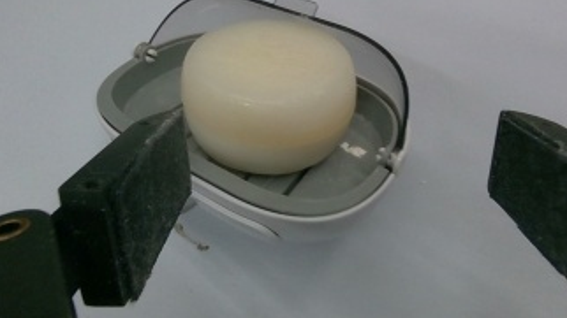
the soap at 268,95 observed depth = 12.9 cm.
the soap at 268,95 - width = 6.4 cm.
